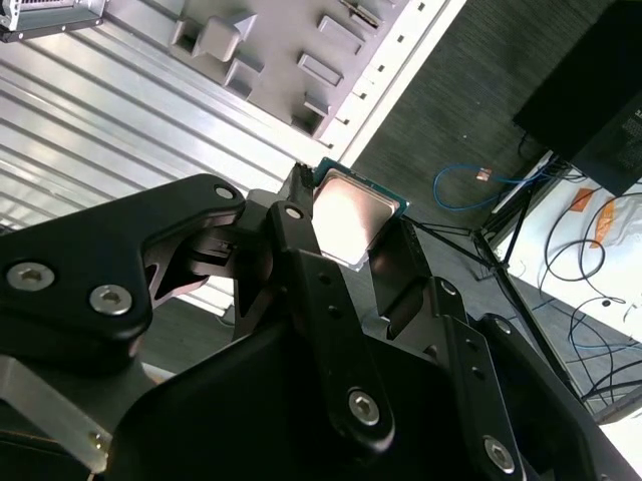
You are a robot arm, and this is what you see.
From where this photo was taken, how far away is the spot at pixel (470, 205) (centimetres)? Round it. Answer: about 158 centimetres
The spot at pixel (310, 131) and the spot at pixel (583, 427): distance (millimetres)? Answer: about 456 millimetres
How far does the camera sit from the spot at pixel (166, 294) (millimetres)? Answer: about 100 millimetres
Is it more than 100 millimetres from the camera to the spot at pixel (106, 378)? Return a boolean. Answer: false
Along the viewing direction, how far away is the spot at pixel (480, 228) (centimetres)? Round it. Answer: about 147 centimetres
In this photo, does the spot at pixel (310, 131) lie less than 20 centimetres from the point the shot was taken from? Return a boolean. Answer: false
